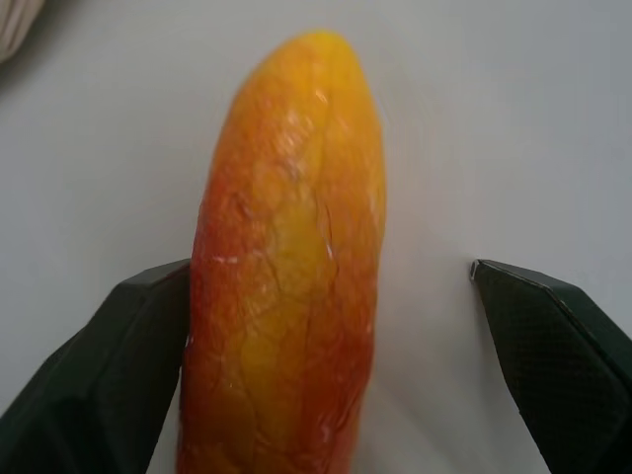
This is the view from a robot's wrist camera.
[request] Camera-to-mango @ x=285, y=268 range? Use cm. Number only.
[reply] 6.7
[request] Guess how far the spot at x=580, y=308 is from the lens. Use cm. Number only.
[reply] 6.8
